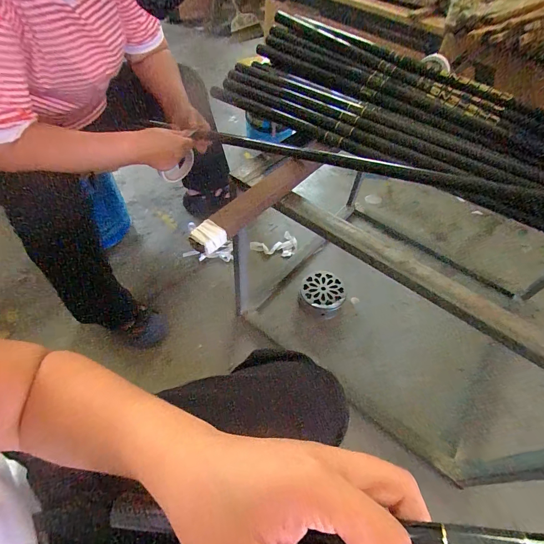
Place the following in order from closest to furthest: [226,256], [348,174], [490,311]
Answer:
[490,311], [226,256], [348,174]

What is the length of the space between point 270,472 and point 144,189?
1.256m

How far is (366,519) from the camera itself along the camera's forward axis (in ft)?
0.426

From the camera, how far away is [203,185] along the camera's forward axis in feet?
3.599

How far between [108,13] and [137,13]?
76 millimetres

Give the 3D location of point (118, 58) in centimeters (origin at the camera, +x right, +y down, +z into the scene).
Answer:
(-33.4, -46.5, 67.9)

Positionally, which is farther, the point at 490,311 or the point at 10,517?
the point at 490,311

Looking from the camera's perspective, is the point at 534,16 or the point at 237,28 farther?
the point at 237,28

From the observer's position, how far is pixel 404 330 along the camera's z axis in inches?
35.94

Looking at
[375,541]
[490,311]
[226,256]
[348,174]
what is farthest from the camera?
[348,174]

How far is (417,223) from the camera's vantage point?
3.911 ft

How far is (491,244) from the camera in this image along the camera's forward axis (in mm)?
1135

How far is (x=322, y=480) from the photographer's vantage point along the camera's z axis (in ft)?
0.452

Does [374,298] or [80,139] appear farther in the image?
[374,298]

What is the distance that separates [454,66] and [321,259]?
3.180ft

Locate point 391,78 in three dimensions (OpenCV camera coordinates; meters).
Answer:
(0.235, -0.379, 0.611)

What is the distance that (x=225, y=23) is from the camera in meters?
2.117

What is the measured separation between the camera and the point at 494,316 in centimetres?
40.5

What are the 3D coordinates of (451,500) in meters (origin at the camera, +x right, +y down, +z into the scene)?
(0.380, 0.485, 0.660)

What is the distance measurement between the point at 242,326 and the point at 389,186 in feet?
2.654

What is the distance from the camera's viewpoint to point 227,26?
2110 millimetres

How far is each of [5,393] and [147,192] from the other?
109.8 cm

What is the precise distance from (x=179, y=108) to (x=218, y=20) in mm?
2129
